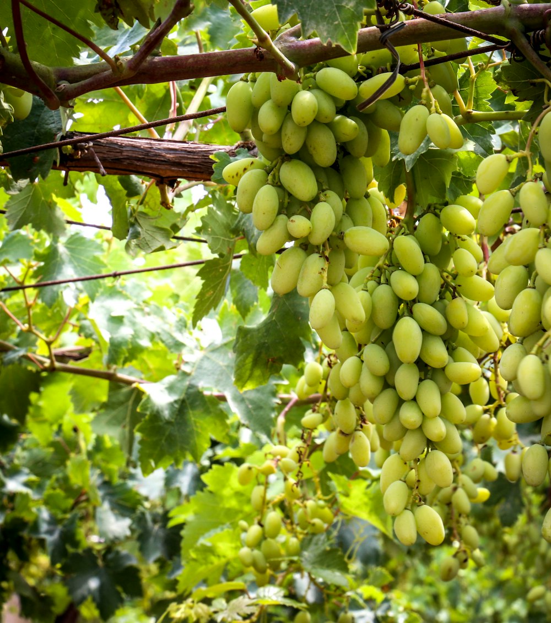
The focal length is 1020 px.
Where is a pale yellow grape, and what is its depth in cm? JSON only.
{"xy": [495, 212], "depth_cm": 48.2}
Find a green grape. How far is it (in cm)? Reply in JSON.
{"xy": [413, 129], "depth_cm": 50.0}
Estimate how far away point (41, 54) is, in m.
0.63
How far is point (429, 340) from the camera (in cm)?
50.6
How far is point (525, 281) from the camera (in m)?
0.47
